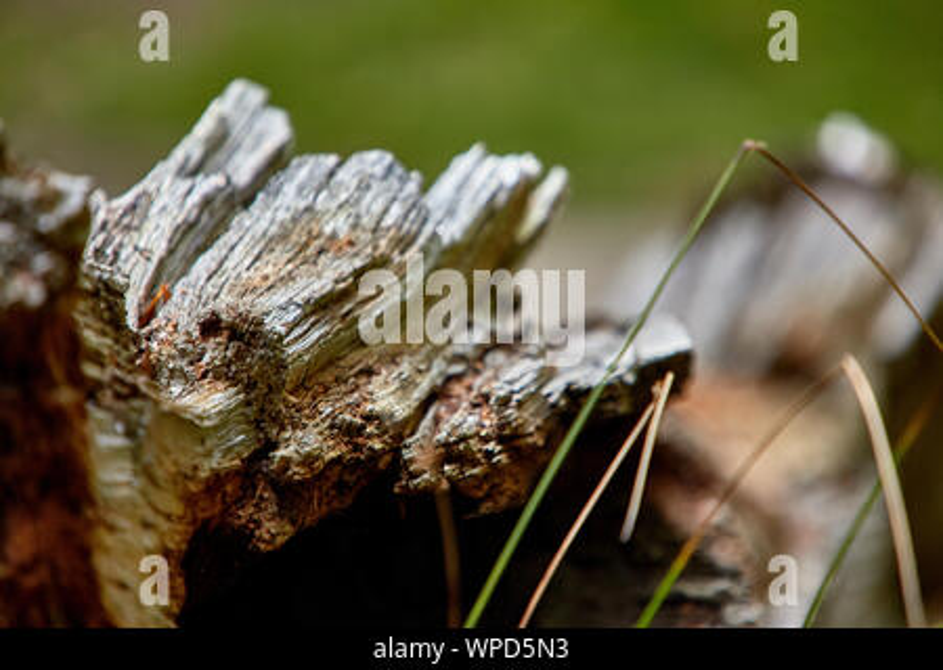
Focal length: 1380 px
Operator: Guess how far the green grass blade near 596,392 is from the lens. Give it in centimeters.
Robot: About 26.7 centimeters
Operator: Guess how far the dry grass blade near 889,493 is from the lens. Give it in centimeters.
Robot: About 24.2 centimeters
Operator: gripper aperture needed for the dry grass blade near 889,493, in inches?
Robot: About 0.1 inches
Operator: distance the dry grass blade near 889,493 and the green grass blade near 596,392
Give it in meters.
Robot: About 0.058 meters
